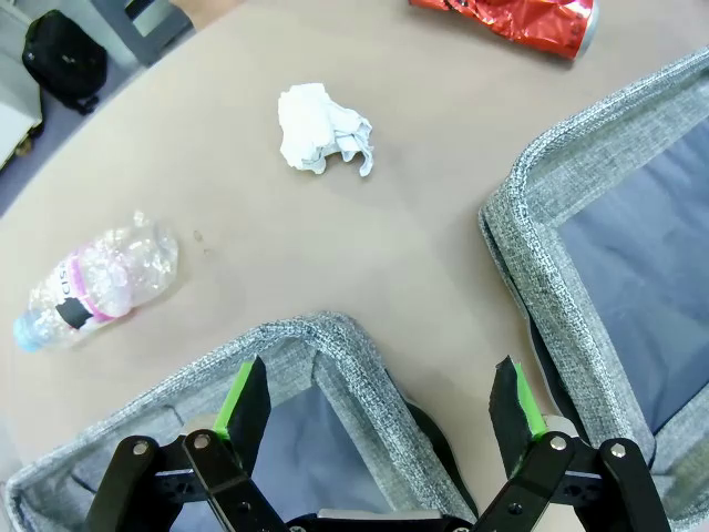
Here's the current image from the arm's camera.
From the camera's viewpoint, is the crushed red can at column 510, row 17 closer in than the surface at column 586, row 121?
Nope
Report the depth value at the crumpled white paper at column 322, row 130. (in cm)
21.5 cm
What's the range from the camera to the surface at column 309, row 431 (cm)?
23.0 cm
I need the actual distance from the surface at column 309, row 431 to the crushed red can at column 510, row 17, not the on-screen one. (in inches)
11.6 in
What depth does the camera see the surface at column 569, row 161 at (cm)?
22.1 cm
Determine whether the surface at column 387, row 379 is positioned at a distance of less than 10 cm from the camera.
Nope
